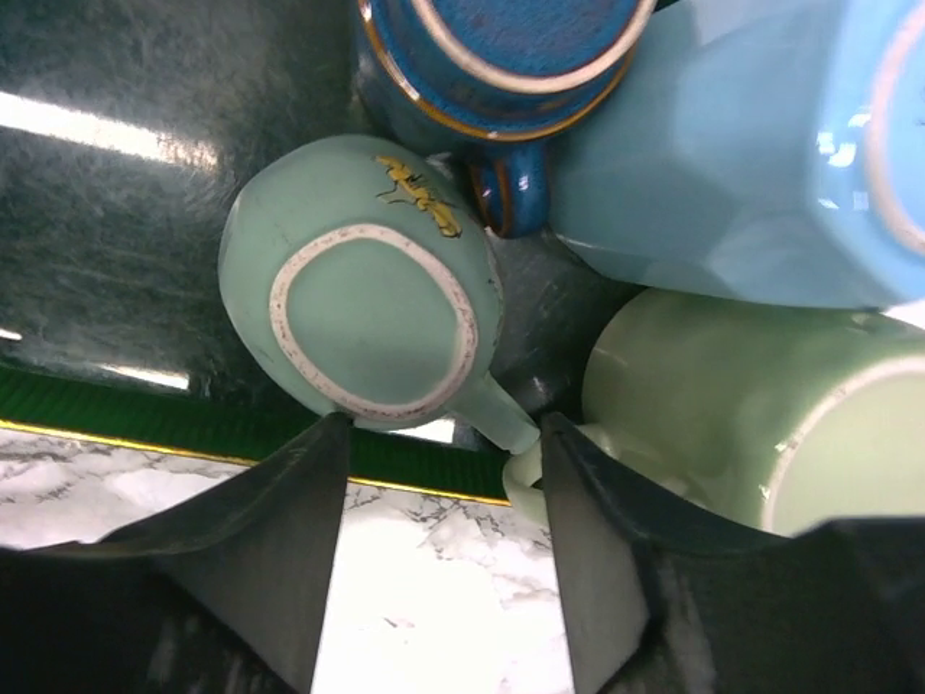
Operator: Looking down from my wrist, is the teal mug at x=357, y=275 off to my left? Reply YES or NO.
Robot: YES
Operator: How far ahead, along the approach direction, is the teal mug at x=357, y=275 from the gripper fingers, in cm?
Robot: Around 1.1 centimetres to go.
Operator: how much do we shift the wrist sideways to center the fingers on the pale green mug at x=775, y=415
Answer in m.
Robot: 0.081 metres right, roughly.
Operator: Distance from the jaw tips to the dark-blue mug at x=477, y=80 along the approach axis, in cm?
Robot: 2.5 centimetres in the pointing direction.
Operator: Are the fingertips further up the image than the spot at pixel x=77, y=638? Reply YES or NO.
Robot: YES.
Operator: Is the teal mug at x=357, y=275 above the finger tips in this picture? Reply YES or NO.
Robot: YES.
